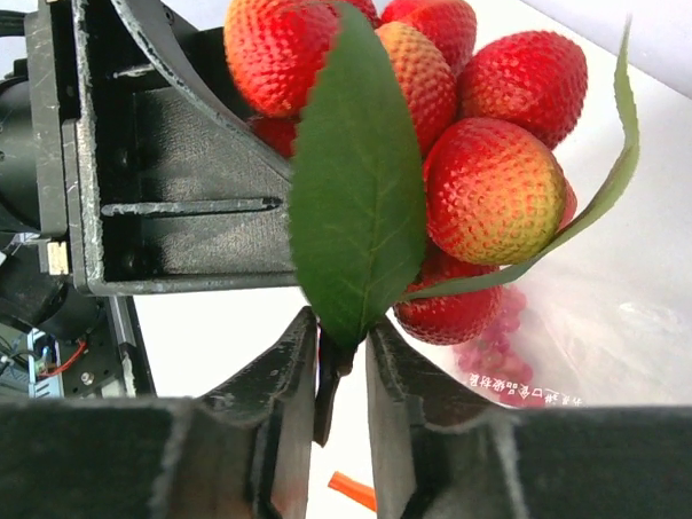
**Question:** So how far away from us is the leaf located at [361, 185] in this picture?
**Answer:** 9.9 centimetres.

